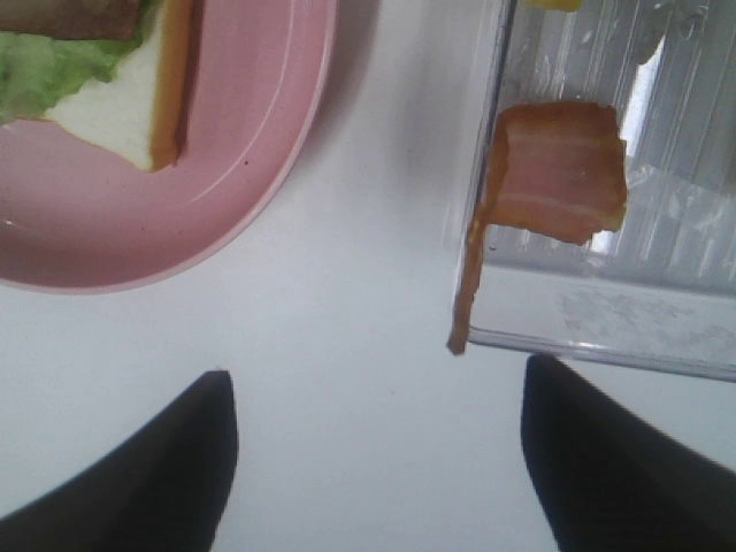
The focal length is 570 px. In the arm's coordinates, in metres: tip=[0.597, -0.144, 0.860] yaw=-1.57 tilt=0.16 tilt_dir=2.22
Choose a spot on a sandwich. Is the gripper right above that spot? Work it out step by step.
Sandwich: at (96, 68)
Going straight down, the gripper lands at: (399, 208)
Offset right in the image ~ -0.100 m
Offset up in the image ~ 0.051 m
Image right, in the arm's axes = (cos(yaw), sin(yaw)) = (cos(-1.57), sin(-1.57)) = (0.001, -1.000)
Image up, in the arm's axes = (-sin(yaw), cos(yaw)) = (1.000, 0.001)
Move = offset right * image right + offset up * image up = -0.100 * (0.001, -1.000) + 0.051 * (1.000, 0.001) = (0.051, 0.100) m
Goal = tip + move = (0.597, -0.144) + (0.051, 0.100) = (0.648, -0.044) m
Length of the move = sqrt(0.051**2 + 0.100**2) = 0.112 m
Lined up (within 0.02 m)? 0.112 >= 0.02, so no
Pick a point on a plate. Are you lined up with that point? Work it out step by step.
Plate: at (93, 224)
Going straight down, the gripper lands at: (399, 208)
Offset right in the image ~ -0.119 m
Offset up in the image ~ -0.010 m
Image right, in the arm's axes = (cos(yaw), sin(yaw)) = (cos(-1.57), sin(-1.57)) = (0.001, -1.000)
Image up, in the arm's axes = (-sin(yaw), cos(yaw)) = (1.000, 0.001)
Move = offset right * image right + offset up * image up = -0.119 * (0.001, -1.000) + (-0.010) * (1.000, 0.001) = (-0.010, 0.119) m
Goal = tip + move = (0.597, -0.144) + (-0.010, 0.119) = (0.587, -0.025) m
Length of the move = sqrt((-0.010)**2 + 0.119**2) = 0.119 m
Lined up (within 0.02 m)? 0.119 >= 0.02, so no
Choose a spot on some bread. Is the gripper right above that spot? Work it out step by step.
Bread: at (127, 115)
Going straight down, the gripper lands at: (399, 208)
Offset right in the image ~ -0.092 m
Offset up in the image ~ 0.036 m
Image right, in the arm's axes = (cos(yaw), sin(yaw)) = (cos(-1.57), sin(-1.57)) = (0.001, -1.000)
Image up, in the arm's axes = (-sin(yaw), cos(yaw)) = (1.000, 0.001)
Move = offset right * image right + offset up * image up = -0.092 * (0.001, -1.000) + 0.036 * (1.000, 0.001) = (0.036, 0.092) m
Goal = tip + move = (0.597, -0.144) + (0.036, 0.092) = (0.633, -0.052) m
Length of the move = sqrt(0.036**2 + 0.092**2) = 0.099 m
Lined up (within 0.02 m)? 0.099 >= 0.02, so no
